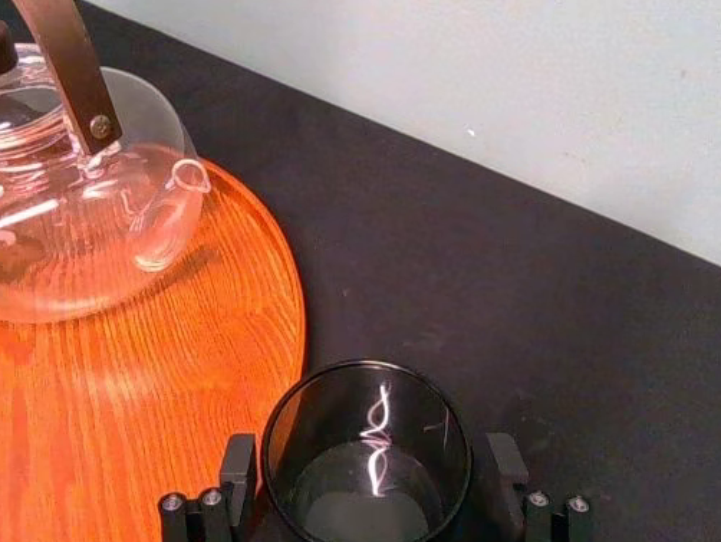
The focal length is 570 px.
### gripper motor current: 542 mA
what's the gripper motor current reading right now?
542 mA

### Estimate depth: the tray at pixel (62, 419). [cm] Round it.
25 centimetres

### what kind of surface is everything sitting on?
a flat black surface by a pale wall

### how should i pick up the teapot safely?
lift it gently by the top handle and keep it level, since it looks like glass.

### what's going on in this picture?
a gripper's jaws are on either side of a dark see-through glass, next to a clear teapot on a round orange wooden tray.

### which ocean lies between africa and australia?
the indian ocean

